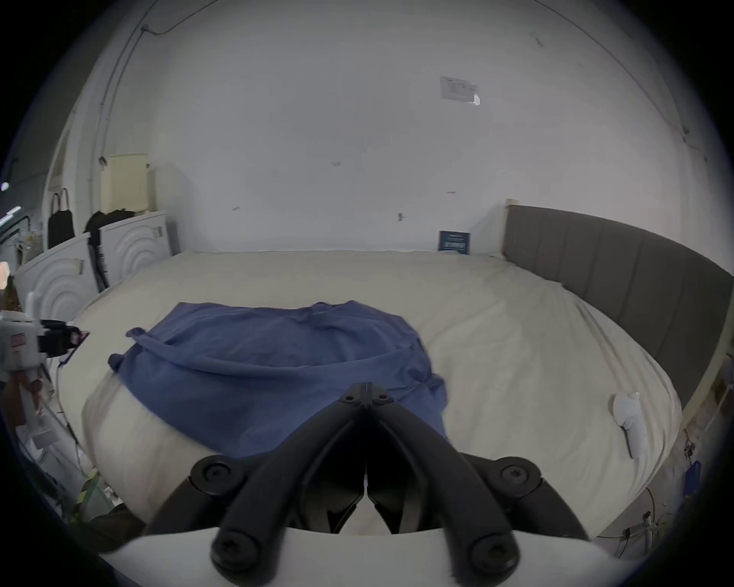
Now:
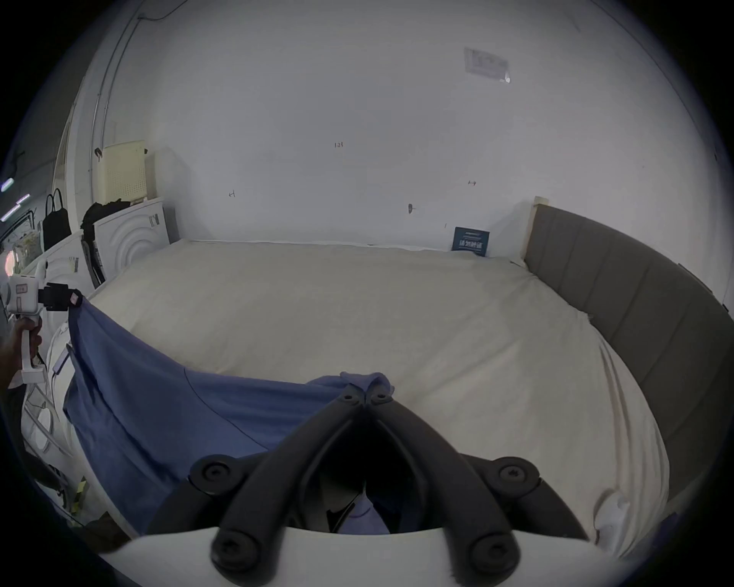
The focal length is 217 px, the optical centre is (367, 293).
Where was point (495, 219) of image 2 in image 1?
[474, 222]
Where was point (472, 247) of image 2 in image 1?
[456, 247]
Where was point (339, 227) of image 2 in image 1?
[337, 235]
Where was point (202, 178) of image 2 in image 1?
[205, 192]
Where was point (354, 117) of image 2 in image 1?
[350, 139]
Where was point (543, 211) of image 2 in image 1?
[514, 211]
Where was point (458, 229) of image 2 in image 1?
[442, 233]
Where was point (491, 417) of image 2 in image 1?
[493, 344]
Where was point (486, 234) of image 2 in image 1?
[467, 235]
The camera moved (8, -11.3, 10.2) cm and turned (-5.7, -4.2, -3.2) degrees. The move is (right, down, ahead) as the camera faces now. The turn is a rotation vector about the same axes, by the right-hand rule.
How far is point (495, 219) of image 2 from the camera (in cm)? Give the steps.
Match in image 1: (474, 222)
Lens distortion: too large to triangulate
Depth by eye ~ 88.1 cm
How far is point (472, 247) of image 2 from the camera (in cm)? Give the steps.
Match in image 1: (456, 247)
Lens distortion: too large to triangulate
Depth by eye ~ 96.9 cm
